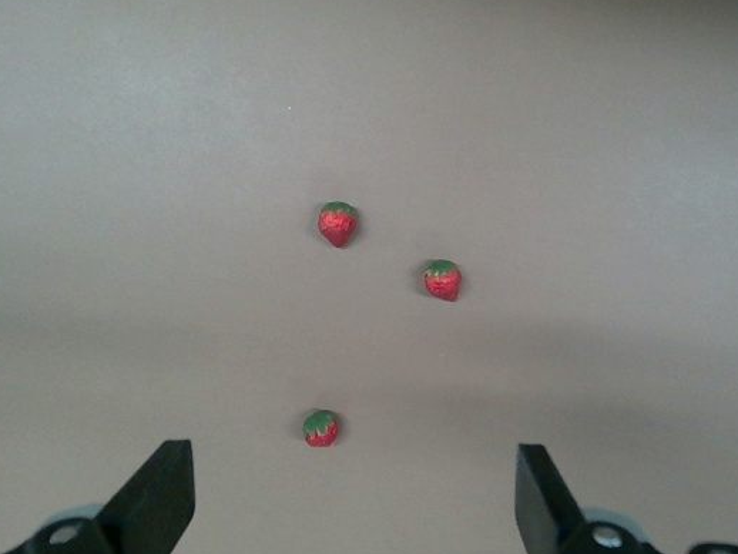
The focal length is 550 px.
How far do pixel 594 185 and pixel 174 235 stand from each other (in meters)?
0.374

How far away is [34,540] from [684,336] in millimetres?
514

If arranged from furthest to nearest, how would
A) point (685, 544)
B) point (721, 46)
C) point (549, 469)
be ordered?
point (685, 544)
point (721, 46)
point (549, 469)

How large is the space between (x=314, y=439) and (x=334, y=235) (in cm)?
17.9

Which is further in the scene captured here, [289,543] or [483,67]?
[289,543]

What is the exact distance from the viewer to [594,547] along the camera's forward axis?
0.102 metres

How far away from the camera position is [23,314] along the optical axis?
1.683 feet

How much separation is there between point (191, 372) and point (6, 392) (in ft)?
0.568

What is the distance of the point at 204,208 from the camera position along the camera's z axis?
0.492m

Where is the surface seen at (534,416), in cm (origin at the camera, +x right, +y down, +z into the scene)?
(15.3, 12.8, 50.3)

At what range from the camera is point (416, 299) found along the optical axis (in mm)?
494

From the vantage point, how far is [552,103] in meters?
0.463

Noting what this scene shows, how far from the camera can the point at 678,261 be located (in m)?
0.477

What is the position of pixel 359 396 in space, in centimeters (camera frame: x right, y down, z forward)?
(-0.8, 10.9, 50.9)

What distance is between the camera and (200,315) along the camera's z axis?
50.6 cm

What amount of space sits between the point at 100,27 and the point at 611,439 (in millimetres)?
584

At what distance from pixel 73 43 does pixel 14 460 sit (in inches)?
15.11

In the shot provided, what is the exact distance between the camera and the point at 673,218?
1.547 ft

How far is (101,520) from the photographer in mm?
120

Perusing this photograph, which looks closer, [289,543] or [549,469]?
[549,469]

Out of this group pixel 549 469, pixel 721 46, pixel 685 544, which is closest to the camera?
pixel 549 469

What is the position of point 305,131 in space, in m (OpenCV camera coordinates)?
(-0.055, -0.126, 0.478)

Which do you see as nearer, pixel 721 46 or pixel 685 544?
pixel 721 46
